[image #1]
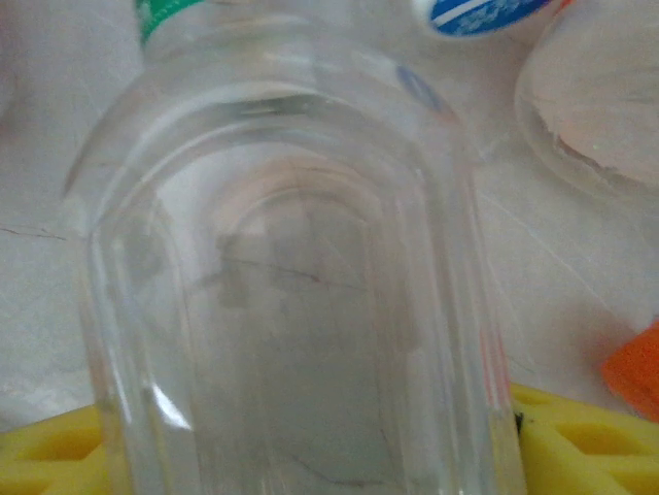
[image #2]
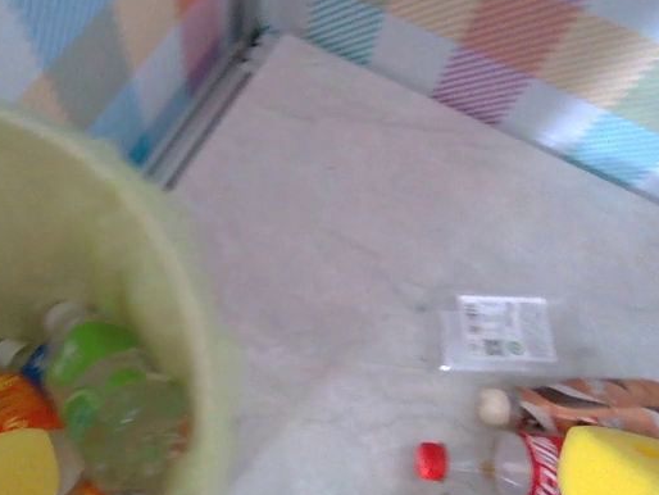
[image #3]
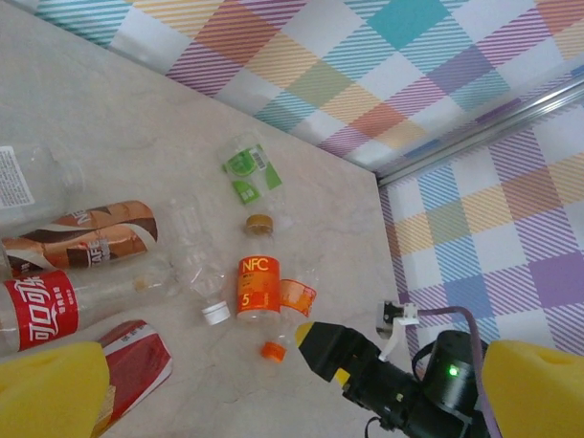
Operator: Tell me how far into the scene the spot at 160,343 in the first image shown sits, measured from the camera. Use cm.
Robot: About 9.7 cm.
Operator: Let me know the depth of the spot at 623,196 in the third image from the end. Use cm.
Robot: About 10.6 cm.
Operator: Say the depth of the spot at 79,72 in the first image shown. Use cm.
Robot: About 10.4 cm.
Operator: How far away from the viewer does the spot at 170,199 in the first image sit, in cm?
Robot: About 9.9 cm.
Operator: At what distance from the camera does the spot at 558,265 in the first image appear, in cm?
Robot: About 10.5 cm.
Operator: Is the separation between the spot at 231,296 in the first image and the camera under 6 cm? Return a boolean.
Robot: False
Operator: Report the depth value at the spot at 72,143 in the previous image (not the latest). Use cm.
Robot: About 18.8 cm.
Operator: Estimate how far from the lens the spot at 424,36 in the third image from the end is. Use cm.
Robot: About 10.5 cm.
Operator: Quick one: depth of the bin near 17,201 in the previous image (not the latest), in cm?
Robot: About 23.7 cm.
